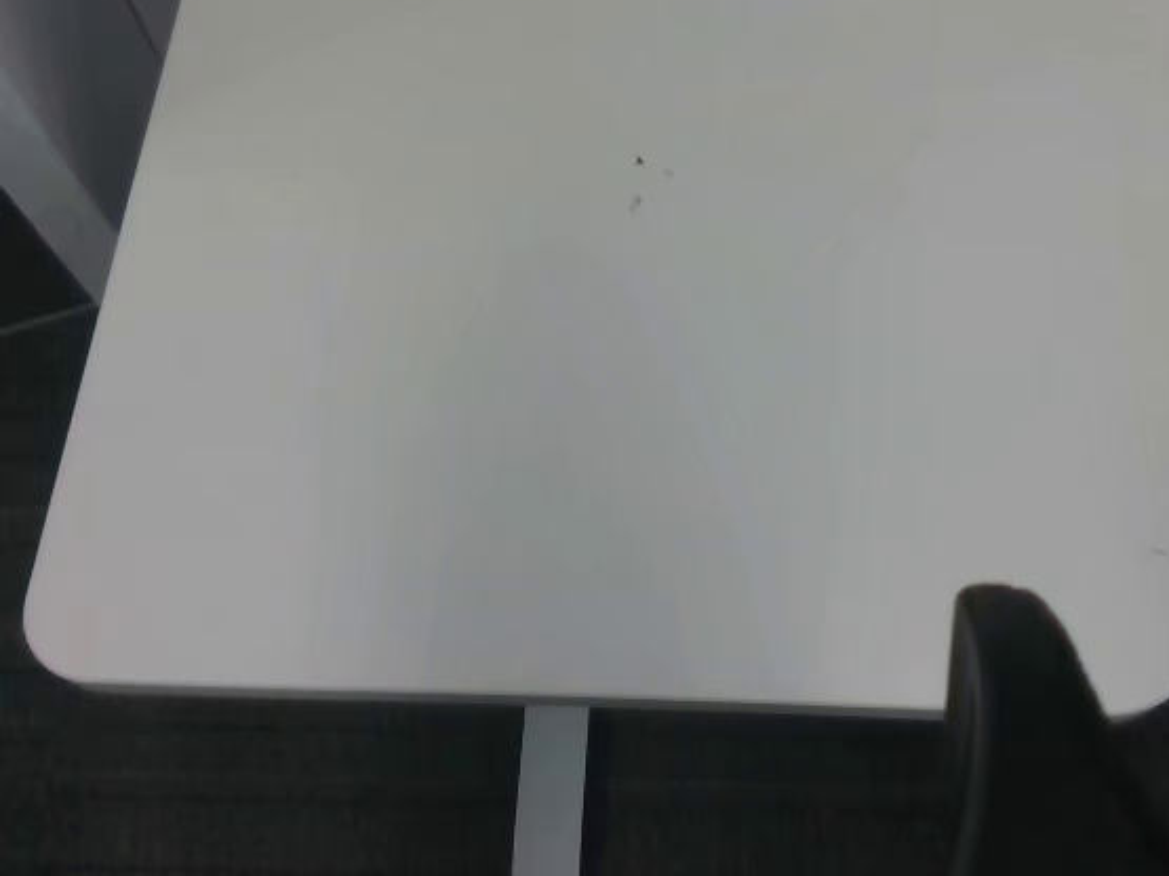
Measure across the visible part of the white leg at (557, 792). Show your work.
Physical size ≈ 5.9 cm
Edge pixels: (519, 789), (582, 794)
Size in the image = √((582 − 519)² + (794 − 789)²) = 63 px
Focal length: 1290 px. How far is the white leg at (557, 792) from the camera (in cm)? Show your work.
Depth = focal length × physical size ÷ size in the image = 1290 × 5.9 ÷ 63 = 120.8 cm
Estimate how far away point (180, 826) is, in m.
1.21
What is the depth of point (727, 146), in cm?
57.6
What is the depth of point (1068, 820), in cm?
8.5
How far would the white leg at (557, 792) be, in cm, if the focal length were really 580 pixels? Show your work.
Depth = focal length × physical size ÷ size in the image = 580 × 5.9 ÷ 63 = 54.3 cm
